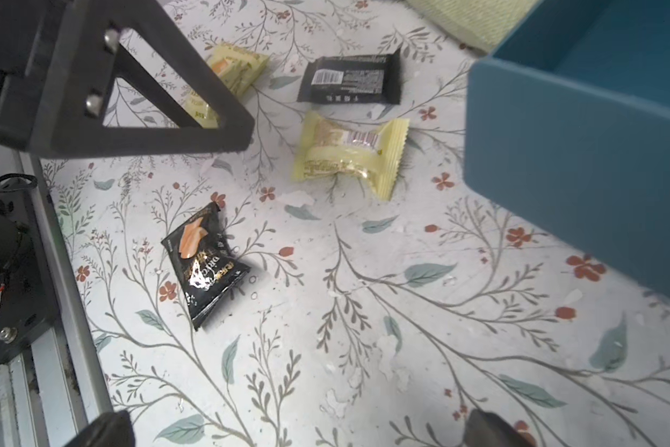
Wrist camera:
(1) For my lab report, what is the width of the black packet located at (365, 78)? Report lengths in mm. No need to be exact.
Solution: About 41 millimeters.
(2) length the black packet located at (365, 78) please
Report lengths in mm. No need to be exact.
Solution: About 84 millimeters.
